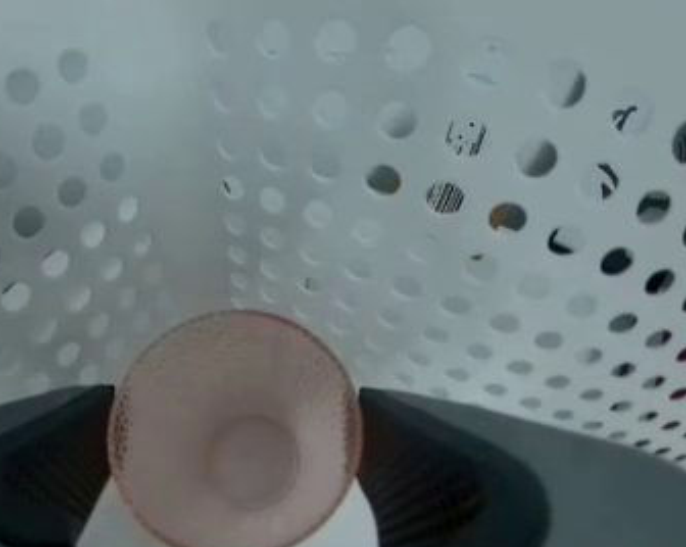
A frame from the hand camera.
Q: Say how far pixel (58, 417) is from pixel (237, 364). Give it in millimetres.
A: 54 mm.
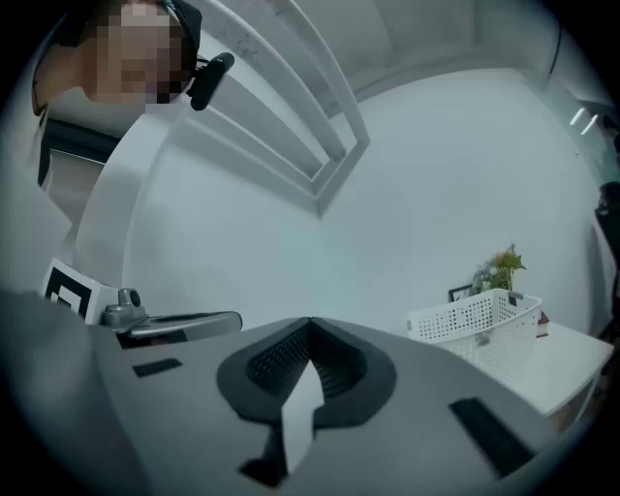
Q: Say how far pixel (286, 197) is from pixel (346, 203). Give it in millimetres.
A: 416 mm.
